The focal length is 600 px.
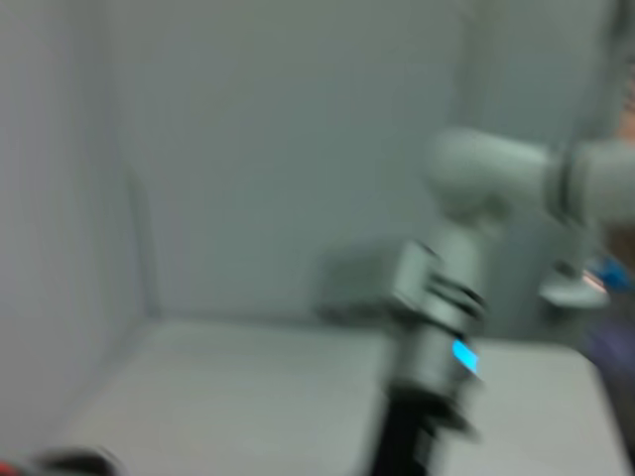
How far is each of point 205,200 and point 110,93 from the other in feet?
0.538

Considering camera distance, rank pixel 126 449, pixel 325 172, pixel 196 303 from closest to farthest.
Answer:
pixel 126 449
pixel 325 172
pixel 196 303

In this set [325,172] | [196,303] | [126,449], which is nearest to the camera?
[126,449]

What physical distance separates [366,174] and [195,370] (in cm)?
30.9

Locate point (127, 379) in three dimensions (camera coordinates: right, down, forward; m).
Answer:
(-0.214, 0.161, 0.710)

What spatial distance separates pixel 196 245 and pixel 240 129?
171 mm

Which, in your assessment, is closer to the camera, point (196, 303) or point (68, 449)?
point (68, 449)

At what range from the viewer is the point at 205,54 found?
66.9cm

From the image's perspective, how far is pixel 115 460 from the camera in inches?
23.59

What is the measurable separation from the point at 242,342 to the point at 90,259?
21.0 cm

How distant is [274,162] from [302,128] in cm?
5.4

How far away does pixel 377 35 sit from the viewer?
641mm

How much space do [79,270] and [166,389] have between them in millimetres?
166

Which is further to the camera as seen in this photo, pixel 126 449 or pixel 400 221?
pixel 400 221

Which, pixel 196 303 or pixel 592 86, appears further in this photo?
pixel 196 303

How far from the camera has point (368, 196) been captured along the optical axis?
28.64 inches

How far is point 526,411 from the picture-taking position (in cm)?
65.1

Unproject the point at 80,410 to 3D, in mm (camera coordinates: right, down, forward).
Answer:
(-251, 184, 666)

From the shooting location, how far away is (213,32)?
65.7 cm

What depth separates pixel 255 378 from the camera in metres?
0.706

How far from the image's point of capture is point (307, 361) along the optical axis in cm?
73.3

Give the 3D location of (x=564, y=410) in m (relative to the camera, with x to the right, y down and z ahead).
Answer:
(0.270, 0.180, 0.651)

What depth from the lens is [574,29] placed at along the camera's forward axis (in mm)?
634
